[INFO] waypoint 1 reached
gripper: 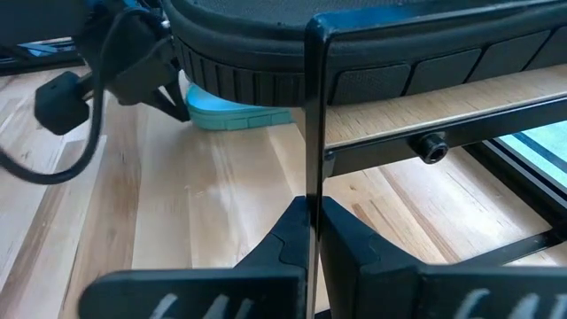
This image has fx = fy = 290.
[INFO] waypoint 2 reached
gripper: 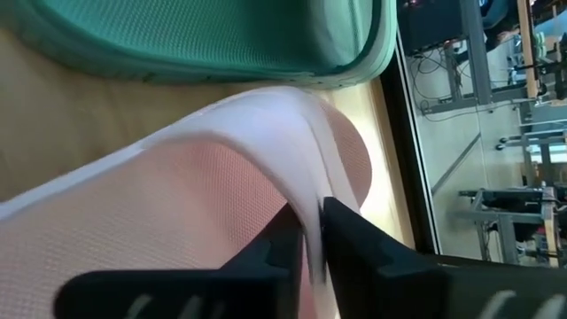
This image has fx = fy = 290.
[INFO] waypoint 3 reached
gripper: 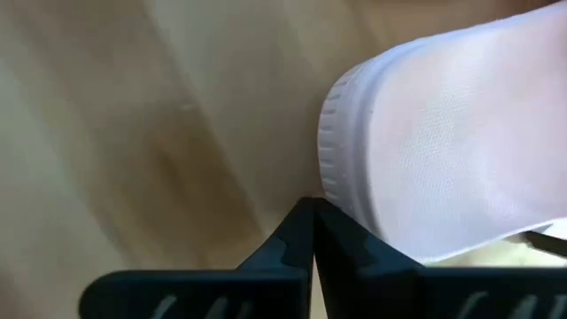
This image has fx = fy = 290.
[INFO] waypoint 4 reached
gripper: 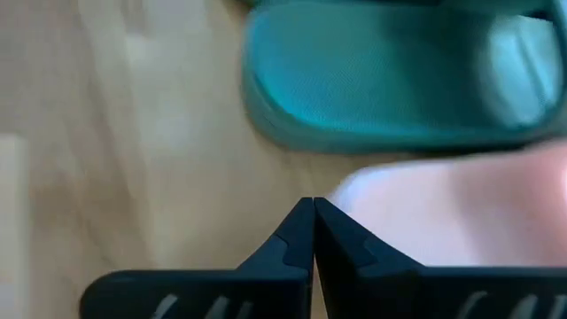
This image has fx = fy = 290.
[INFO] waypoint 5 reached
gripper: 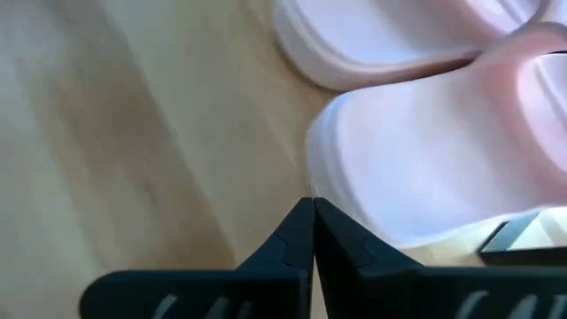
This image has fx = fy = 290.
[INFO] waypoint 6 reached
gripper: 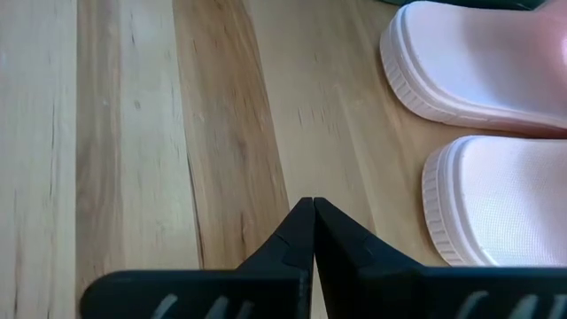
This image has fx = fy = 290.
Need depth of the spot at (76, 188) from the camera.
About 0.110 m
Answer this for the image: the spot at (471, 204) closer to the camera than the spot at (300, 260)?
No
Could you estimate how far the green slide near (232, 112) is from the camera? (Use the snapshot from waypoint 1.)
About 0.316 m
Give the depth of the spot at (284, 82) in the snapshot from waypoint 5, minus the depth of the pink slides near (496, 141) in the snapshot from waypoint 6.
-0.022 m
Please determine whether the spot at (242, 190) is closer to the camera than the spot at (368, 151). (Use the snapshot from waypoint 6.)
Yes
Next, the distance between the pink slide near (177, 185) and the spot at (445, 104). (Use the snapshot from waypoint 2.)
About 3.005 m
